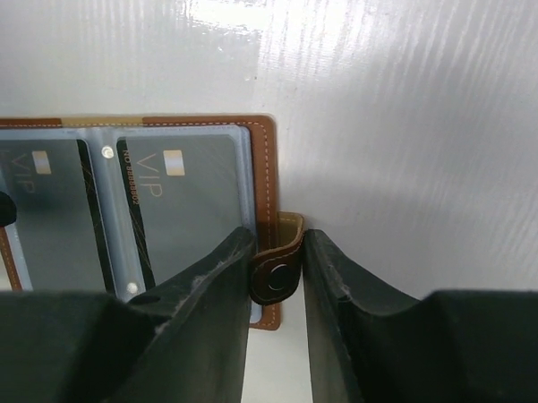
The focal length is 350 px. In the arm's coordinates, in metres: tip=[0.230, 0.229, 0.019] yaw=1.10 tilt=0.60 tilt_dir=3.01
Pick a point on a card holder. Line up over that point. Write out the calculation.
Card holder: pixel (277, 261)
Going straight down, the gripper lands at: (280, 237)
Gap right in the image ~ 0.005 m
Gap up in the image ~ 0.001 m
Image right, in the arm's axes = (cos(yaw), sin(yaw)) = (cos(1.10), sin(1.10)) = (0.454, 0.891)
Image up, in the arm's axes = (-sin(yaw), cos(yaw)) = (-0.891, 0.454)
Move = gap right * image right + gap up * image up = 0.005 * (0.454, 0.891) + 0.001 * (-0.891, 0.454) = (0.001, 0.005) m
Target = tip + move = (0.230, 0.229) + (0.001, 0.005) = (0.231, 0.234) m
Distance to move = sqrt(0.001**2 + 0.005**2) = 0.005 m
Already lined up (within 0.02 m)? 0.005 < 0.02, so yes
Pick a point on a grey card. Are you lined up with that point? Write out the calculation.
Grey card: pixel (46, 173)
Going straight down, the gripper lands at: (280, 237)
Gap right in the image ~ -0.118 m
Gap up in the image ~ 0.020 m
Image right, in the arm's axes = (cos(yaw), sin(yaw)) = (cos(1.10), sin(1.10)) = (0.454, 0.891)
Image up, in the arm's axes = (-sin(yaw), cos(yaw)) = (-0.891, 0.454)
Move = gap right * image right + gap up * image up = -0.118 * (0.454, 0.891) + 0.020 * (-0.891, 0.454) = (-0.071, -0.096) m
Target = tip + move = (0.230, 0.229) + (-0.071, -0.096) = (0.159, 0.133) m
Distance to move = sqrt((-0.071)**2 + (-0.096)**2) = 0.119 m
Lined up (within 0.02 m)? 0.119 >= 0.02, so no
